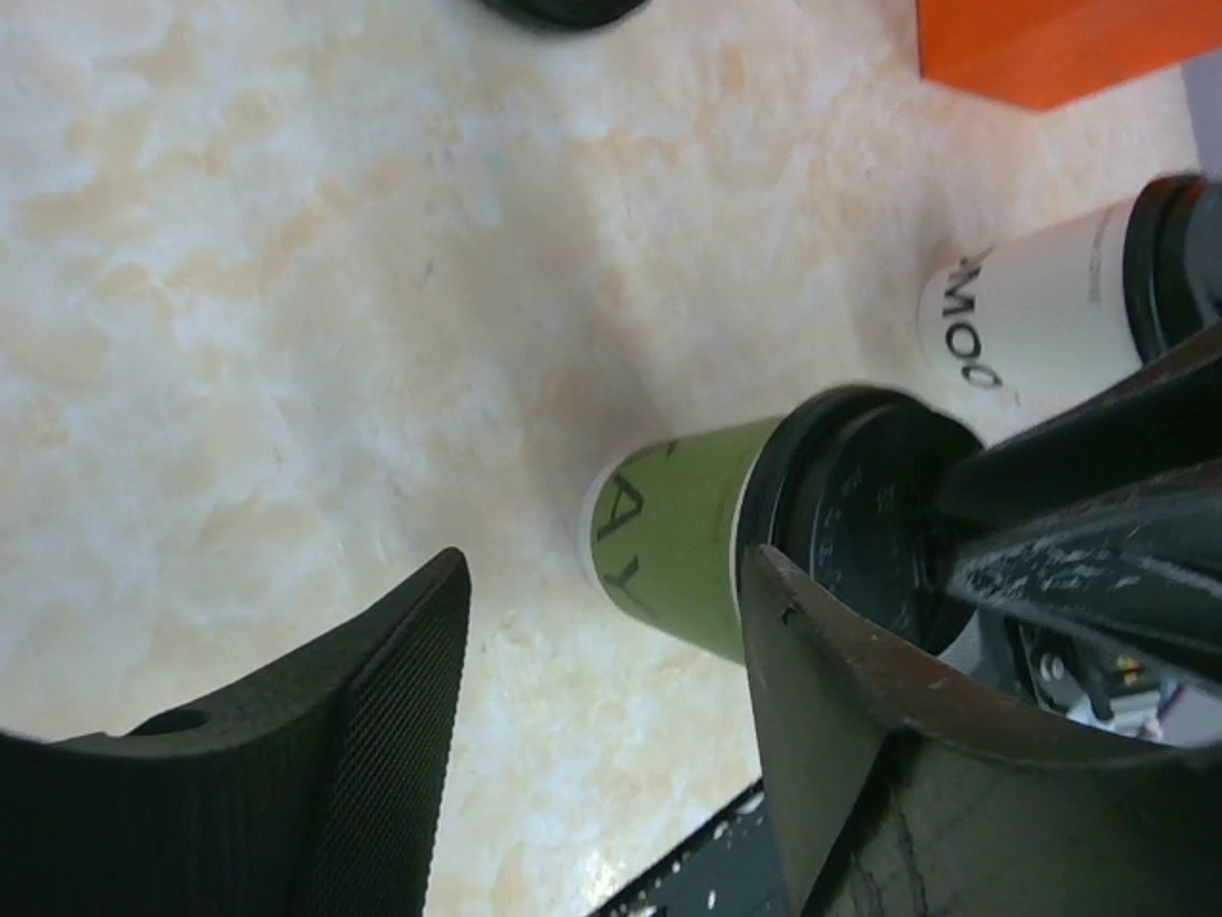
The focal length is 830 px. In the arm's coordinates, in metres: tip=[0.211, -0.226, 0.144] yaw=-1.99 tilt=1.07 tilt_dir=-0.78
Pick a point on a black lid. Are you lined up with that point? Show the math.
Black lid: at (1221, 253)
Spot straight below the gripper: (382, 551)
Offset right in the image ~ 0.286 m
Offset up in the image ~ 0.114 m
Image right, in the arm's axes = (cos(yaw), sin(yaw)) = (cos(-1.99), sin(-1.99)) = (-0.407, -0.913)
Image up, in the arm's axes = (-sin(yaw), cos(yaw)) = (0.913, -0.407)
Move = offset right * image right + offset up * image up = 0.286 * (-0.407, -0.913) + 0.114 * (0.913, -0.407) = (-0.012, -0.308) m
New position = tip + move = (0.211, -0.226) + (-0.012, -0.308) = (0.199, -0.534) m
Distance to move = sqrt((-0.012)**2 + (-0.308)**2) = 0.308 m
Lined up (within 0.02 m)? 0.308 >= 0.02, so no
